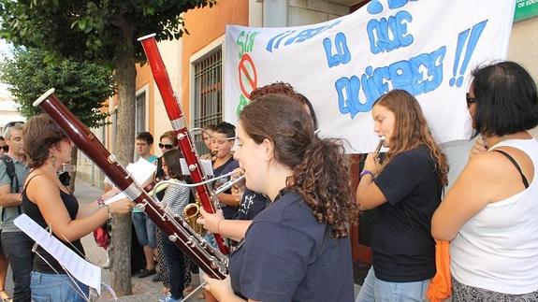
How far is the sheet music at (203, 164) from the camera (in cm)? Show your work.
Edges: (180, 166), (212, 167)
Real size ≈ 18.0 cm
Apparent size = √((212 − 180)² + (167 − 166)²) = 32 px
Focal length ≈ 440 px
Distance from the camera = focal length × real size / apparent size = 440 × 18.0 / 32 = 247.5 cm
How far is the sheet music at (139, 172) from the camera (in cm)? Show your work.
Edges: (129, 163), (147, 185)
Real size ≈ 16.1 cm
Apparent size = √((147 − 129)² + (185 − 163)²) = 28 px
Distance from the camera = focal length × real size / apparent size = 440 × 16.1 / 28 = 253.0 cm
